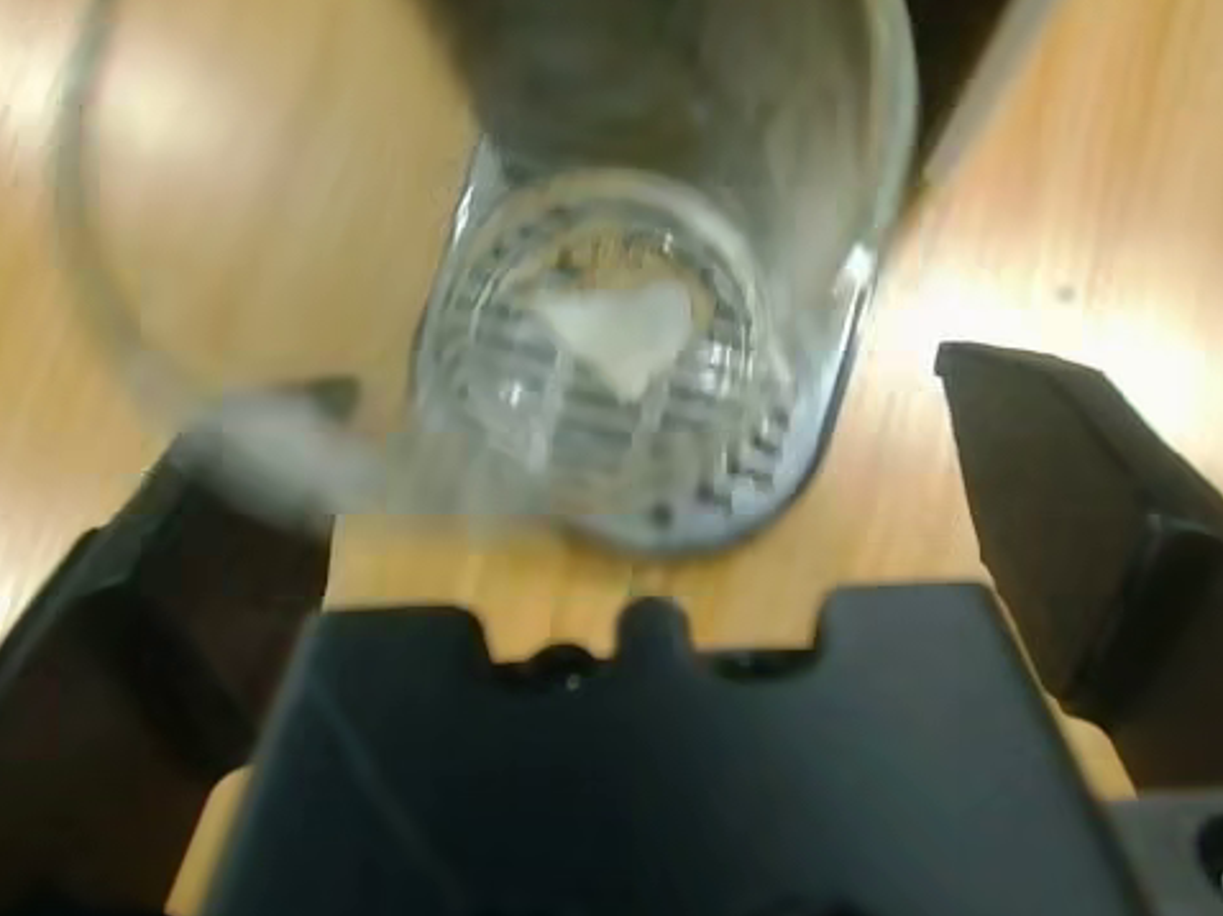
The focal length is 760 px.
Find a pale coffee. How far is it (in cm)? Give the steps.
Position in the image: (612, 321)
Edge pixels: (566, 348), (690, 333)
Apparent span = √((690 − 566)² + (348 − 333)²) = 125 px
Actual span ≈ 2.4 cm
Distance from the camera = focal length × actual span / apparent span = 760 × 2.4 / 125 = 14.6 cm
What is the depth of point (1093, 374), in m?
0.092
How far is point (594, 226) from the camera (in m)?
0.145
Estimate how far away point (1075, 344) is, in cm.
16.2
